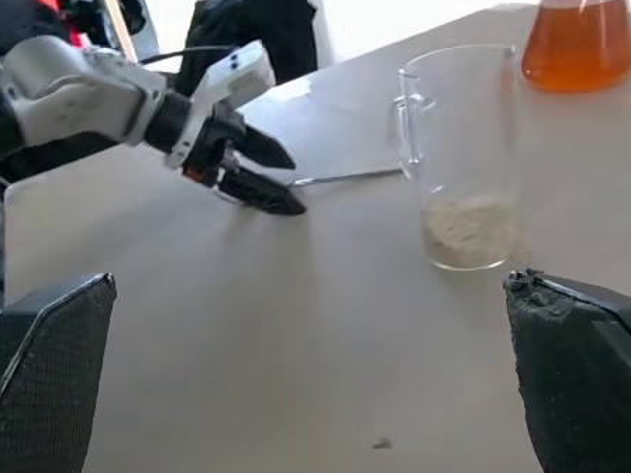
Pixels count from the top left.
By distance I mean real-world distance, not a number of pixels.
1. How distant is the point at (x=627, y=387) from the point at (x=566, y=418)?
About 15 mm.
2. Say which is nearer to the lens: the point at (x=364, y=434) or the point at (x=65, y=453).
Pretty sure it's the point at (x=65, y=453).
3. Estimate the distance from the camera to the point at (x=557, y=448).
85 mm.
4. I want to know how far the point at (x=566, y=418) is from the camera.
82 mm, roughly.
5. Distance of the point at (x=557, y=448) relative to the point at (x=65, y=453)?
Around 71 mm.
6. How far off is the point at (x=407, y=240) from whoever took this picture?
The depth is 411 mm.
